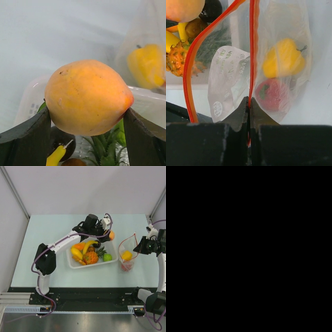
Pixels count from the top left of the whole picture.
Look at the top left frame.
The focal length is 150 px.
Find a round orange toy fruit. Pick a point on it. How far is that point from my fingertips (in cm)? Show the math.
Where the fingertips would meet: at (88, 110), depth ~ 14.9 cm
Round orange toy fruit: at (87, 97), depth ~ 11.6 cm
Forward = object depth - fingertip depth = 11.6 - 14.9 = -3.3 cm
Right of the fingertips ~ 0.0 cm
Down from the fingertips ~ -1.4 cm
Straight-line distance = sqrt(forward**2 + right**2 + down**2) = sqrt((-3.3)**2 + 0.0**2 + (-1.4)**2) = 3.6 cm
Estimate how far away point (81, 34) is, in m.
0.378
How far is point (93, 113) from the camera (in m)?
0.118
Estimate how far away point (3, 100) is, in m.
0.331
